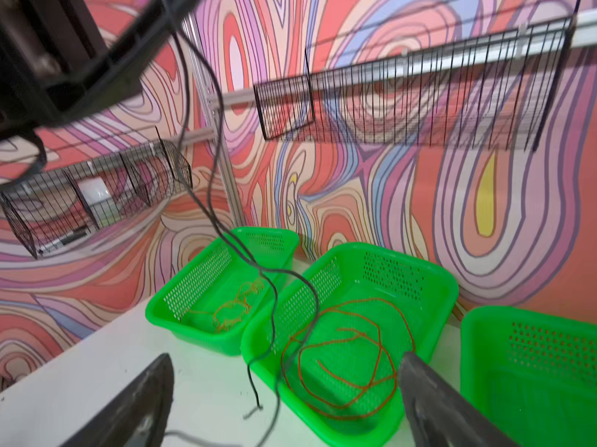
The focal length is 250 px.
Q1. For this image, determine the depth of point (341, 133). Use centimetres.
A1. roughly 57.3 centimetres

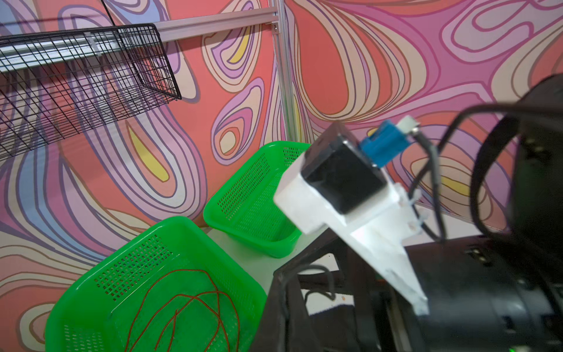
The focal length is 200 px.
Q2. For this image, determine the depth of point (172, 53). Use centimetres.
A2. roughly 42.8 centimetres

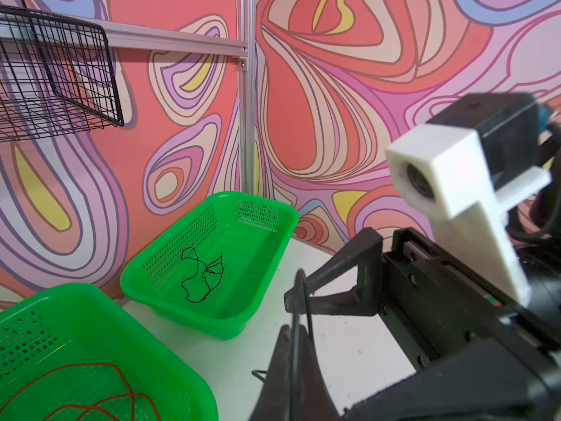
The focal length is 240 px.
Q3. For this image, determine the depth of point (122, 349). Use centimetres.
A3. roughly 38.9 centimetres

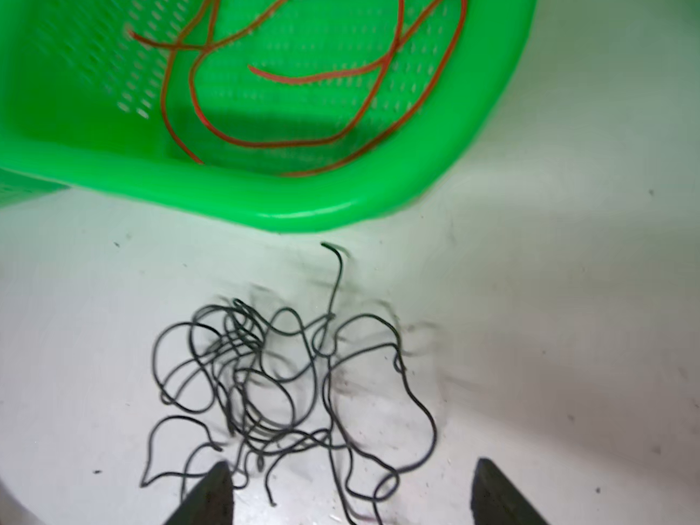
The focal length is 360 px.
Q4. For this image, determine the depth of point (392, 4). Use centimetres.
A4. roughly 23.4 centimetres

